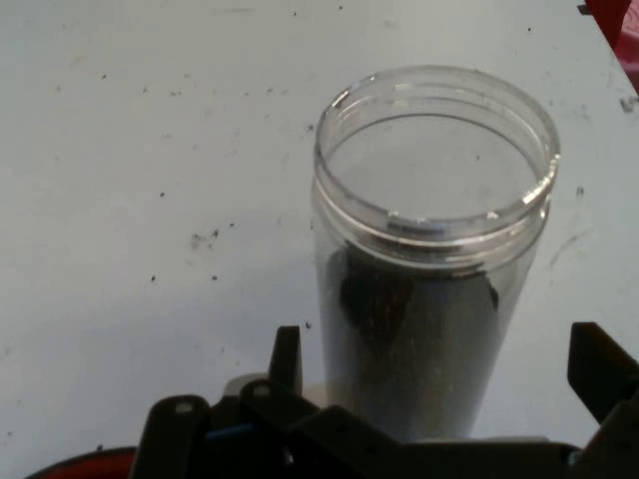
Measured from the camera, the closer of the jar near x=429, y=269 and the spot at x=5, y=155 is the jar near x=429, y=269.
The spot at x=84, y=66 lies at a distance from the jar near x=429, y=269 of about 43 cm.
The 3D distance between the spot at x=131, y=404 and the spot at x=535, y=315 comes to 22 cm.
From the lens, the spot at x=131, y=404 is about 31 cm away.
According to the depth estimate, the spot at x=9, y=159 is 43 cm from the camera.
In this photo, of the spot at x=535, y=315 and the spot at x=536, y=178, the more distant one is the spot at x=535, y=315.
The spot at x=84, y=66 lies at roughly 50 cm from the camera.
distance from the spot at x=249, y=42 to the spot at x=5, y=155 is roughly 21 cm
